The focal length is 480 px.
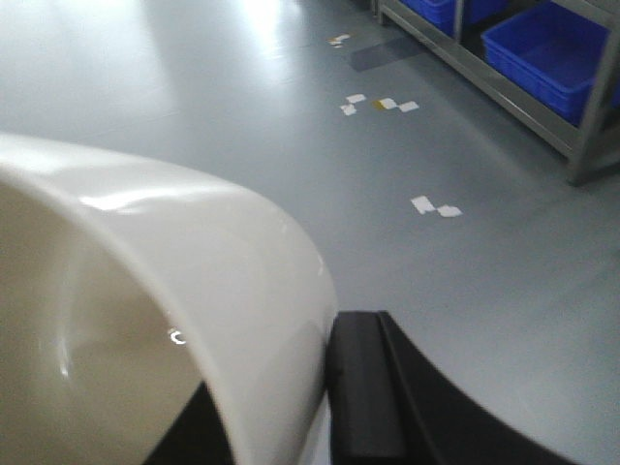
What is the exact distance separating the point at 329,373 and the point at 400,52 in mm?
2128

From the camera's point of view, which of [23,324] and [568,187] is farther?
[568,187]

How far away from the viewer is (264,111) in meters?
1.906

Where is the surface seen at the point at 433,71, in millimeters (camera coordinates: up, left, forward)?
(581, -502, 1931)

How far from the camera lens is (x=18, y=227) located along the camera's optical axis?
0.157 metres

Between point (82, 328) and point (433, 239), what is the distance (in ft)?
4.107

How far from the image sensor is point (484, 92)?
1787 mm

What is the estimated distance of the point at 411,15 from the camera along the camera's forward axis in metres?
1.934

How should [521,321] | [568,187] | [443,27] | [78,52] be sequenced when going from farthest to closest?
[78,52], [443,27], [568,187], [521,321]

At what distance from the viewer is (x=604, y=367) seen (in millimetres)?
1046

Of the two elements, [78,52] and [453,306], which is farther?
[78,52]

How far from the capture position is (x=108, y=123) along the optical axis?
6.553 ft

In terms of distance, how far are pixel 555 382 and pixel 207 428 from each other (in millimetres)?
1149

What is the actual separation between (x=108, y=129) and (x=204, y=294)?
6.816 feet

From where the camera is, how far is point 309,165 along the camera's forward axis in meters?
1.649

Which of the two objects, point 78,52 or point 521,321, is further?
point 78,52

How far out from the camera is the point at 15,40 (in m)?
2.703

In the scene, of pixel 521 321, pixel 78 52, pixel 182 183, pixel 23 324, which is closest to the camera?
pixel 182 183

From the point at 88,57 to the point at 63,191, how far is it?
270.8cm

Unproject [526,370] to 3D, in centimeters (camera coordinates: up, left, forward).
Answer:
(-34.4, -48.3, 106.6)

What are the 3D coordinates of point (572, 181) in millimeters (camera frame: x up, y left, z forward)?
(99, -771, 1409)

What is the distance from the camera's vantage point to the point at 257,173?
165.5cm

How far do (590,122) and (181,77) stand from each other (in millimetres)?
1659
